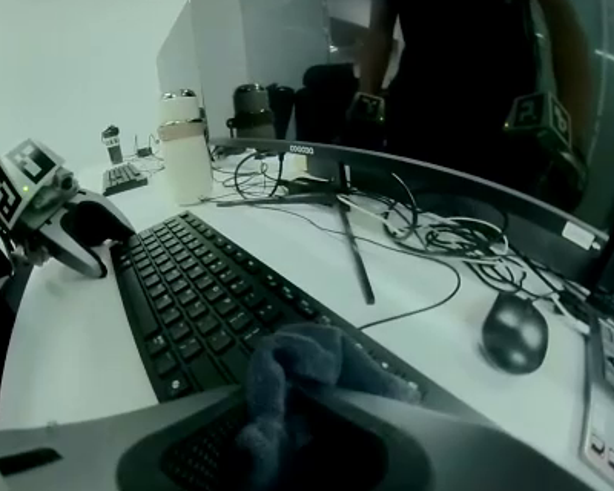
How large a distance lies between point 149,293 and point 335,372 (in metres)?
0.171

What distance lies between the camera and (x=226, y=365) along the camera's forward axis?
4.81 inches

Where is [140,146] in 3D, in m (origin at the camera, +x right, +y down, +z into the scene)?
(-1.086, -0.696, 1.268)

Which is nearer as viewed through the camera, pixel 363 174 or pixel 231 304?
pixel 231 304

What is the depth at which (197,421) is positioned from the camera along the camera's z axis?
0.056 meters

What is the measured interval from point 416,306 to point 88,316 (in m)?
0.327

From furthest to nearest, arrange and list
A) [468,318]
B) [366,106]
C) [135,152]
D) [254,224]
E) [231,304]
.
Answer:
1. [135,152]
2. [366,106]
3. [254,224]
4. [468,318]
5. [231,304]

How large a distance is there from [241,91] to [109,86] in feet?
4.922

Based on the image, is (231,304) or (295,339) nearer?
(295,339)

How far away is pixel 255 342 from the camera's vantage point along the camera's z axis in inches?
5.30

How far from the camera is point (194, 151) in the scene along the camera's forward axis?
378mm

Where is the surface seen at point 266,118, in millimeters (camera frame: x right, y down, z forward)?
(-79, -267, 453)

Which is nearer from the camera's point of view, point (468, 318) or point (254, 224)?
point (468, 318)

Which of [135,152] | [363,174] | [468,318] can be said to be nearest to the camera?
[468,318]

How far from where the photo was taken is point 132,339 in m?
0.152

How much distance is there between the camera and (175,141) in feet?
1.161

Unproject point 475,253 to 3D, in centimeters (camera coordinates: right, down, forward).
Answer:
(22.6, 0.7, 28.0)

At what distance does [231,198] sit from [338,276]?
0.997ft

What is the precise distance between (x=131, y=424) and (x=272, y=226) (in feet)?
0.991

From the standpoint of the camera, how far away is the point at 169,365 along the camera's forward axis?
11.8cm

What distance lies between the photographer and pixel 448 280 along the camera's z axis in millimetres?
240

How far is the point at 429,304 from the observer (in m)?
0.207

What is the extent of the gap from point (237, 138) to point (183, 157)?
10.4 centimetres
